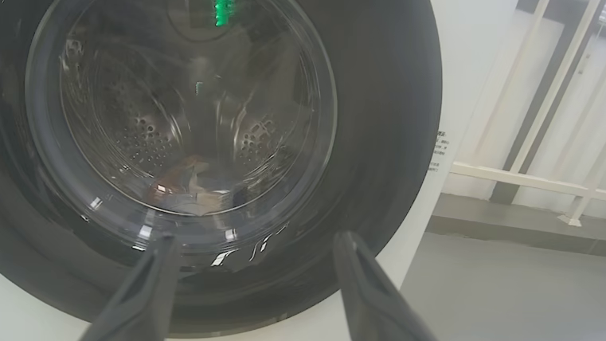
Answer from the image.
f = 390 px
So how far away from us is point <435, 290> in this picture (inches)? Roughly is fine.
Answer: Roughly 43 inches
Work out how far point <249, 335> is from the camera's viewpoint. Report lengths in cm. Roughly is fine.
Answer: Roughly 49 centimetres
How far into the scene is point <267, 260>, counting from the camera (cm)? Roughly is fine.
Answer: Roughly 43 centimetres
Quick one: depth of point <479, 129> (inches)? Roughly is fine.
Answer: Roughly 60 inches
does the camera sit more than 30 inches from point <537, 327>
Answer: Yes
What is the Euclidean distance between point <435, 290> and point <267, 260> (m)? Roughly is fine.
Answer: Roughly 0.81 metres
